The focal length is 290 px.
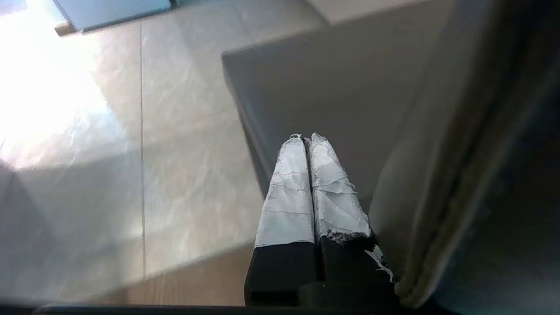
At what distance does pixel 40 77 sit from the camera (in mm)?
1541

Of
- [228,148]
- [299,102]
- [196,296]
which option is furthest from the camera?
[228,148]

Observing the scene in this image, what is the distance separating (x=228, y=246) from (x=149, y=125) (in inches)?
26.86

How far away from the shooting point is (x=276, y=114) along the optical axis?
0.308 m

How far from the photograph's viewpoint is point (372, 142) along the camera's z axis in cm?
26.8

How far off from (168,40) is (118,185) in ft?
3.273

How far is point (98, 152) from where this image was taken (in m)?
1.142

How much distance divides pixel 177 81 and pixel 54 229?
0.804m

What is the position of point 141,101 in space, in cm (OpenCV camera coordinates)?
(-65.4, -27.4, 131.2)

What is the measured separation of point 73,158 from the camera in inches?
44.64

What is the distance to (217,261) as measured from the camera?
0.816m

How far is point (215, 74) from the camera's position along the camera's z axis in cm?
137.9

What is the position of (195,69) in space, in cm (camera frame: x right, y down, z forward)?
(-43.1, -45.9, 142.0)

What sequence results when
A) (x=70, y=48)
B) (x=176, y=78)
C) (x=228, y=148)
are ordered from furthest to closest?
(x=70, y=48) > (x=176, y=78) > (x=228, y=148)

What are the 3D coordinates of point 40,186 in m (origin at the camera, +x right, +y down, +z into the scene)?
(-0.920, 0.098, 1.063)

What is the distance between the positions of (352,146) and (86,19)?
83.94 inches

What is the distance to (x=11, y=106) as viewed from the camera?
4.612 ft

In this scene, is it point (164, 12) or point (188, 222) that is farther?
point (164, 12)

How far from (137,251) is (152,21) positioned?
1546mm

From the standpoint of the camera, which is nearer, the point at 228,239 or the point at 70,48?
the point at 228,239

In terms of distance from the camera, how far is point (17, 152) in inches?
46.90

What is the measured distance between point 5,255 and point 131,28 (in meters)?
1.436

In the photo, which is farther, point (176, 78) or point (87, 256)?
point (176, 78)
